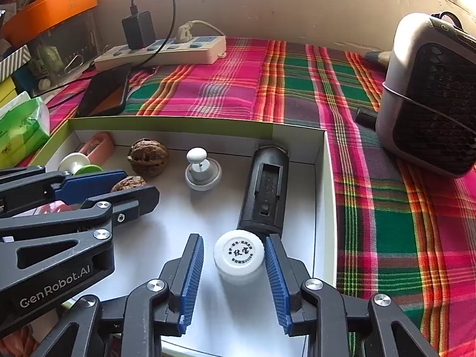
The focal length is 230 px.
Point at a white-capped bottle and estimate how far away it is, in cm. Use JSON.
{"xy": [239, 257], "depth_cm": 11.4}
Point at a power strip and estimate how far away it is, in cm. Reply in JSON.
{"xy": [162, 52], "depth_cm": 31.4}
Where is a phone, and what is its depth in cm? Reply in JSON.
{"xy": [107, 90], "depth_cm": 27.3}
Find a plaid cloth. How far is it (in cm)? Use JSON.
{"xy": [403, 212], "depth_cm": 14.1}
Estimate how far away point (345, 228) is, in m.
0.140
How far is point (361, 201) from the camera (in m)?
0.152
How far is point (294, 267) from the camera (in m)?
0.091
